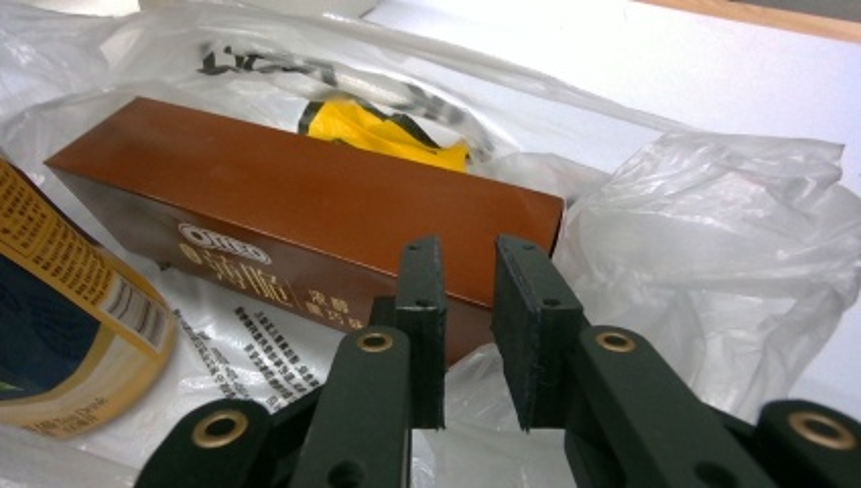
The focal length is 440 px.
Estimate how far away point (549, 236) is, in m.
0.117
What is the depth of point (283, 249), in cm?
12.6
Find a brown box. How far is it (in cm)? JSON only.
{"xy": [279, 212], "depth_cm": 13.1}
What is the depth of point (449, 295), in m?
0.101
